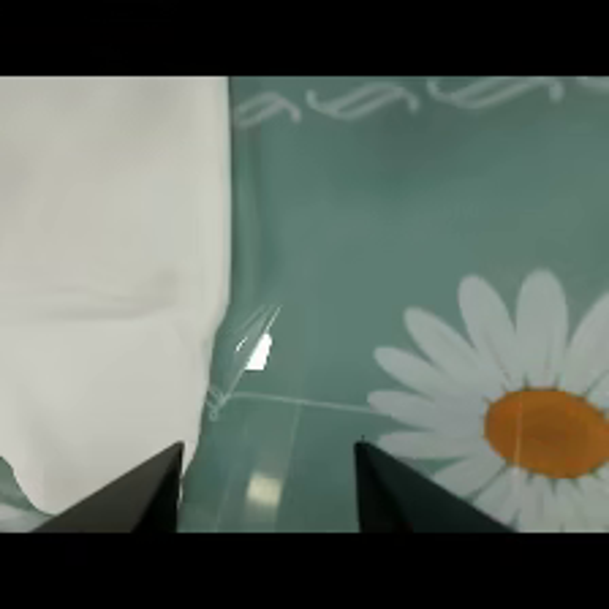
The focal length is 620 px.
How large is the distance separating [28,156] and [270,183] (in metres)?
0.11

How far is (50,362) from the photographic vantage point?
311mm

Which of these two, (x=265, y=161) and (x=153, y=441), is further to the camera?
(x=153, y=441)

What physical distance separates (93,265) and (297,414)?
0.345 feet

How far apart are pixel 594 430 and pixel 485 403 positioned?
33mm

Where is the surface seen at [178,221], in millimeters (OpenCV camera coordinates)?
(-32, -43, 229)

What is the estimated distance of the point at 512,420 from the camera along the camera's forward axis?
207 millimetres

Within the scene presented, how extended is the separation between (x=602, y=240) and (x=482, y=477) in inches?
3.79

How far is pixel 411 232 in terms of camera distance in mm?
190

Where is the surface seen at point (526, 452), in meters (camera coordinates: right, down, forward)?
(0.089, 0.038, 0.211)

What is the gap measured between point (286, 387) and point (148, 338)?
66 millimetres

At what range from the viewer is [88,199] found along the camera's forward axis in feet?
0.80

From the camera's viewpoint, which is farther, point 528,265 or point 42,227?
point 42,227

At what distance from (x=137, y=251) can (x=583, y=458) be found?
0.574 ft

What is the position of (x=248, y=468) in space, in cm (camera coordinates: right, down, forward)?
(-0.7, 6.0, 28.6)

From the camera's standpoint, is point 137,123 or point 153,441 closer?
point 137,123

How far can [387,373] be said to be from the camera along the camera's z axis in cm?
22.1

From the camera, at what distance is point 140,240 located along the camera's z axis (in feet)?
0.80

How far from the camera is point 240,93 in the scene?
19.3cm

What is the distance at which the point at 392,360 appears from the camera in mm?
217

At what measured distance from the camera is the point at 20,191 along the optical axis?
0.26m
